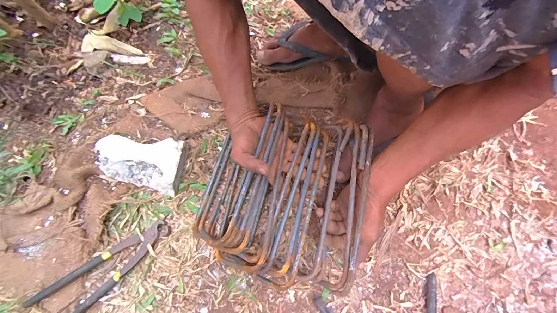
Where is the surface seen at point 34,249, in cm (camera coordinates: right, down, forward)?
(-38.6, 14.7, 38.4)

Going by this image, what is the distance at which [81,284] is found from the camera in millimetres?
377

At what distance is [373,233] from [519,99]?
0.714 feet

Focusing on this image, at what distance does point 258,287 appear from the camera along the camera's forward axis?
1.265ft

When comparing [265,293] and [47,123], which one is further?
[47,123]

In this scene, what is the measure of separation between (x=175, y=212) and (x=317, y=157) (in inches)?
10.26

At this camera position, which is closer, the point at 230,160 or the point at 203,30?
the point at 203,30

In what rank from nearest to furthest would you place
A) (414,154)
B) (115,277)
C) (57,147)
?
(414,154), (115,277), (57,147)

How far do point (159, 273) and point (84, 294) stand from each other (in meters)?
0.113

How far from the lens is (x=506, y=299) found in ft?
1.279

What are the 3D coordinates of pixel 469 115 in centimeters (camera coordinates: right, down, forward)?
(21.7, -4.6, 27.5)

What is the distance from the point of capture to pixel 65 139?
0.453 metres

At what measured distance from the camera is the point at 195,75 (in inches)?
20.68

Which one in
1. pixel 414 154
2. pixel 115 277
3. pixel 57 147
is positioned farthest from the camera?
pixel 57 147

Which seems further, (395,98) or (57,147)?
(57,147)

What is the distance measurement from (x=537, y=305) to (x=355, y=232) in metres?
0.343

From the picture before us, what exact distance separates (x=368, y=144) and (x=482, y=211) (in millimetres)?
256

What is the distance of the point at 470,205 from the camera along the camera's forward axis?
1.375ft

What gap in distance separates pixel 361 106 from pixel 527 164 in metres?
0.310

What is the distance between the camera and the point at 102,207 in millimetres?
400

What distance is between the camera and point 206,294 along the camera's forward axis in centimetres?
38.5

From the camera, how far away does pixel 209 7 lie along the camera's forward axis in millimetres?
327

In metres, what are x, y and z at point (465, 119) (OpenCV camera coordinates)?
(0.213, -0.042, 0.277)
